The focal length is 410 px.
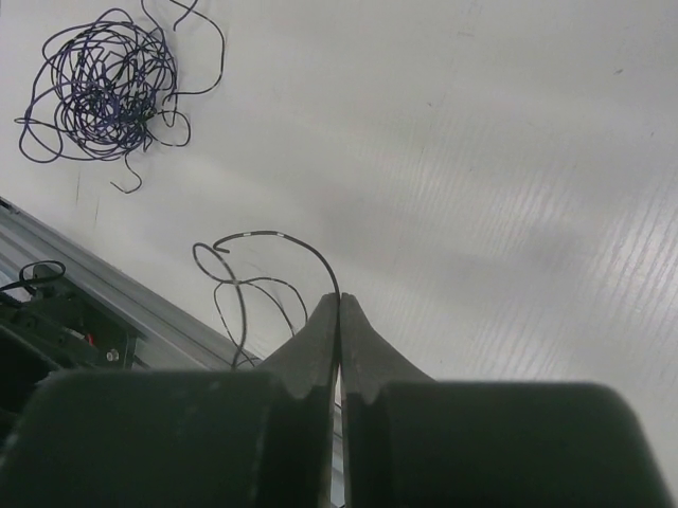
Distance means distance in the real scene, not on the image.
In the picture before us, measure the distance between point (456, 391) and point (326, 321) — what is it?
82mm

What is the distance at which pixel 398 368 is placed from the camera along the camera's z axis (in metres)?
0.08

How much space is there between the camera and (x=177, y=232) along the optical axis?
1.270 feet

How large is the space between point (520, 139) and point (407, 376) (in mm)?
202

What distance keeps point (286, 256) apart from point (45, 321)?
285 millimetres

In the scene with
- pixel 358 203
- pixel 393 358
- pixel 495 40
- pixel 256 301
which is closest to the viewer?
pixel 393 358

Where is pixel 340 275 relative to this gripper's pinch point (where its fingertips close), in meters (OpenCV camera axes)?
(0.002, -0.006, 0.153)

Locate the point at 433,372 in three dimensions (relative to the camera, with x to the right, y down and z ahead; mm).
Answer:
(62, 75, 274)

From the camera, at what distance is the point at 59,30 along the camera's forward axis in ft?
1.49

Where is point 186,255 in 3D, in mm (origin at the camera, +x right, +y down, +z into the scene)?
(-143, -4, 383)

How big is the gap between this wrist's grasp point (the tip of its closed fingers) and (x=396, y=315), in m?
0.14

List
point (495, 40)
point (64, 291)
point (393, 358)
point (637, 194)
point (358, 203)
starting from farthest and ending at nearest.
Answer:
point (64, 291), point (358, 203), point (495, 40), point (637, 194), point (393, 358)

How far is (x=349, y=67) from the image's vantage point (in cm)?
28.4

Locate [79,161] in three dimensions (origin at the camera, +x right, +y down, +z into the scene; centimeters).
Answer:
(-29.2, -11.0, 45.9)

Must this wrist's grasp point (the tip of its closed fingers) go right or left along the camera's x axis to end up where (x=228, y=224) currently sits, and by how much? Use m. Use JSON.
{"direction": "left", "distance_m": 0.094}

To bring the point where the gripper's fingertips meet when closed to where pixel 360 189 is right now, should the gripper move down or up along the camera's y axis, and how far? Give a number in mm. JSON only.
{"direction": "up", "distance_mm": 66}

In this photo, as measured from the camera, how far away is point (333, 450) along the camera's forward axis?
111 mm

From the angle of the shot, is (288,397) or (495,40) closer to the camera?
(288,397)

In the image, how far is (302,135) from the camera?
0.31 m

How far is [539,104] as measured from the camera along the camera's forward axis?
22.9cm

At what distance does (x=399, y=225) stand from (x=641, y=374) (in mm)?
158

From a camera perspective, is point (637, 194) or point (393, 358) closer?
point (393, 358)

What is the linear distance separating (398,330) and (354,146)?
13.1 cm

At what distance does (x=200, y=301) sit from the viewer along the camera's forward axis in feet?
1.25

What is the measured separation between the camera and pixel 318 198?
1.004ft

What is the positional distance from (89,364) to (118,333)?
0.140 feet

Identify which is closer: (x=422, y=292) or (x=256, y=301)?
(x=422, y=292)
